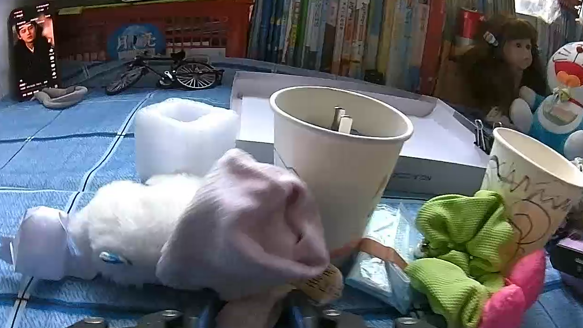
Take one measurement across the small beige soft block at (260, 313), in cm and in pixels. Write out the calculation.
Physical size ≈ 2.3 cm
Edge pixels: (232, 300), (277, 321)
Size in pixels = √((277 − 232)² + (321 − 300)²) = 50 px
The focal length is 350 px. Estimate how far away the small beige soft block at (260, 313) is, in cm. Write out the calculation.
Depth = focal length × physical size ÷ size in pixels = 350 × 2.3 ÷ 50 = 16.1 cm
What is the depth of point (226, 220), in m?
0.134
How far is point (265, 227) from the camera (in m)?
0.141
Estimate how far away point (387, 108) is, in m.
0.186
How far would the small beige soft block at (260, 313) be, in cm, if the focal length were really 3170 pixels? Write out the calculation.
Depth = focal length × physical size ÷ size in pixels = 3170 × 2.3 ÷ 50 = 145.8 cm
